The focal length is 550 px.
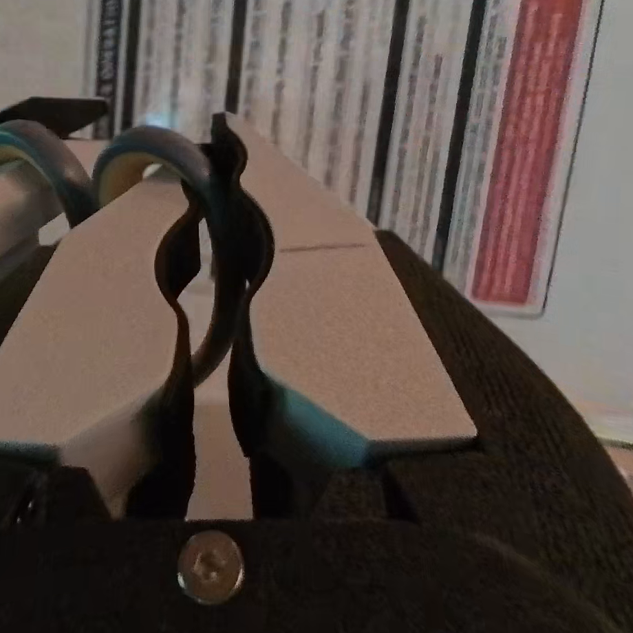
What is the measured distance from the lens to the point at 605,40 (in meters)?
0.194

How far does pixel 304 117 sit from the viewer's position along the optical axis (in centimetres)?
19.3

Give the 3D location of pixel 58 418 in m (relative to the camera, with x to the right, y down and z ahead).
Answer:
(-0.031, 0.012, 0.067)

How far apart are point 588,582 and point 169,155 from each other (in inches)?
3.51

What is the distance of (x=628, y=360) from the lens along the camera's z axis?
233mm

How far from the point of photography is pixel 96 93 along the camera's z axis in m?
0.180

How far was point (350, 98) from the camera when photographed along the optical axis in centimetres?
19.3

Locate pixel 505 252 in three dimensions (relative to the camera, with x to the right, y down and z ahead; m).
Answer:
(0.067, -0.027, 0.219)

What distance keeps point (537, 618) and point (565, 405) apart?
0.028 m

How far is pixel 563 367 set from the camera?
23.4 cm

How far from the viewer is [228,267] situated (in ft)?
0.378

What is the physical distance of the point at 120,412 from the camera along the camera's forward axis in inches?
2.72

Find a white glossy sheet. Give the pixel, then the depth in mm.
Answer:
[342,36], 183 mm
